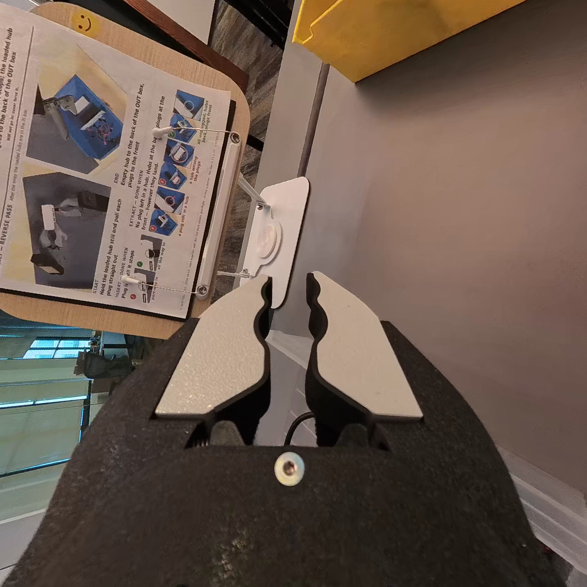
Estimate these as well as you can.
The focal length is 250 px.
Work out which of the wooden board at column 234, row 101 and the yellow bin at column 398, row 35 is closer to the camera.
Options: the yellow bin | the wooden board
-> the yellow bin
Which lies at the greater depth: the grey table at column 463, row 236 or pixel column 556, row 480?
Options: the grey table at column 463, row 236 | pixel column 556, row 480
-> the grey table at column 463, row 236
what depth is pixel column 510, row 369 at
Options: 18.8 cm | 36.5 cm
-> 18.8 cm
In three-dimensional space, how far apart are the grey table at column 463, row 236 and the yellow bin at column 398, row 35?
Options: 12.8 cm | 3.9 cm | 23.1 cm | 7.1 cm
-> 23.1 cm
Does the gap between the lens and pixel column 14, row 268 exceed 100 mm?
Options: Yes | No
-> Yes
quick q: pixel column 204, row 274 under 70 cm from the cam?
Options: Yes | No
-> Yes
